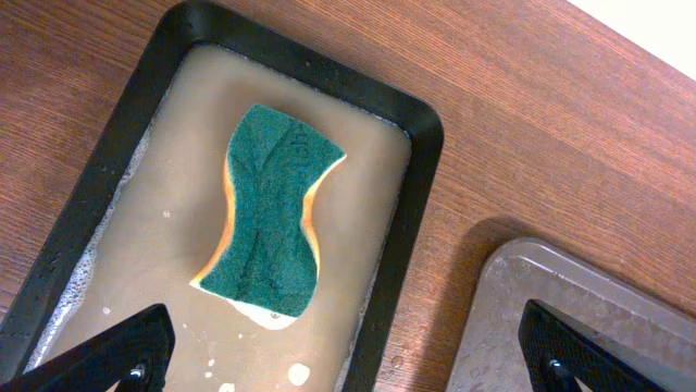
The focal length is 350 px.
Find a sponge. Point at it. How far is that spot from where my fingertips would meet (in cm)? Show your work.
Where the fingertips would meet: at (345, 322), depth: about 9.5 cm
Sponge: at (270, 213), depth: about 21.1 cm
Ahead = object depth - fingertip depth = 21.1 - 9.5 = 11.6 cm
Right of the fingertips: about -4.6 cm
Down from the fingertips: about -2.4 cm
Straight-line distance = sqrt(ahead^2 + right^2 + down^2) = sqrt(11.6^2 + (-4.6)^2 + (-2.4)^2) = 12.7 cm
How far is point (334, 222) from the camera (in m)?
0.25
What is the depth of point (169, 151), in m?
0.23
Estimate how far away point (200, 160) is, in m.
0.23
